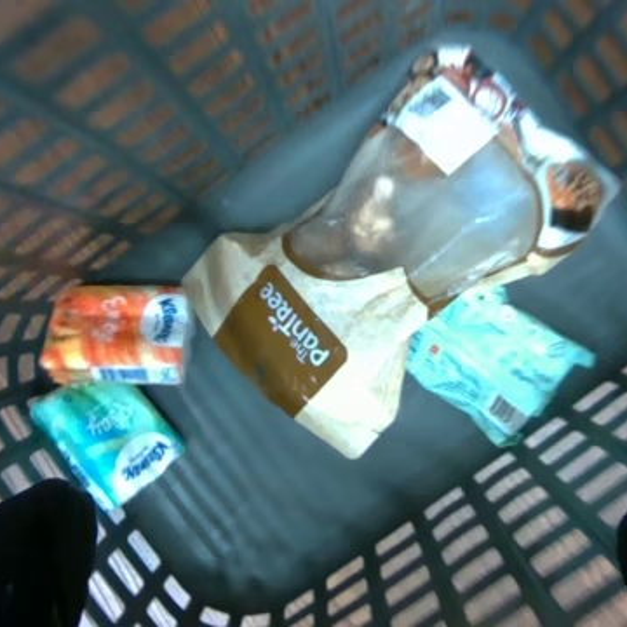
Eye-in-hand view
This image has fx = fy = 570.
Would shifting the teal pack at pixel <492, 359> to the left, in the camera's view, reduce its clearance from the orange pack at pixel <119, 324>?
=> Yes
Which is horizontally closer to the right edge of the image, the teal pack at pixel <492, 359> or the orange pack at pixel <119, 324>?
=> The teal pack
